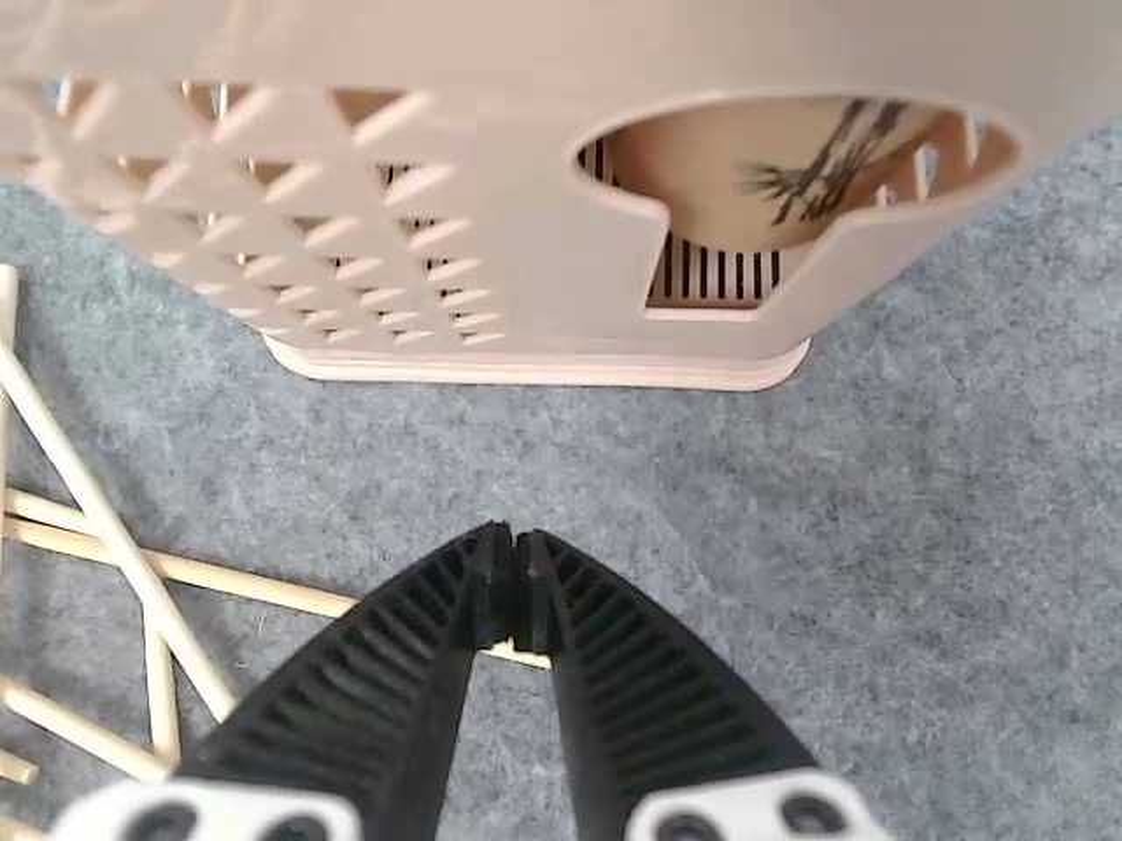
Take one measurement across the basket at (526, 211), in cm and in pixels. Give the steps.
Actual size ≈ 12.4 cm
Edge pixels: (44, 195), (994, 195)
Apparent size = 994 − 44 = 950 px
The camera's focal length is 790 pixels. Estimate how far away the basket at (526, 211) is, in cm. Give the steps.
Distance from the camera = focal length × actual size ÷ apparent size = 790 × 12.4 ÷ 950 = 10.3 cm
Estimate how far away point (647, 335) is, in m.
0.168
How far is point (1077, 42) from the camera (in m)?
0.067
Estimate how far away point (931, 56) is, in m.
0.069
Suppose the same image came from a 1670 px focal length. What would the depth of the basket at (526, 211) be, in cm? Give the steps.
Distance from the camera = focal length × actual size ÷ apparent size = 1670 × 12.4 ÷ 950 = 21.8 cm
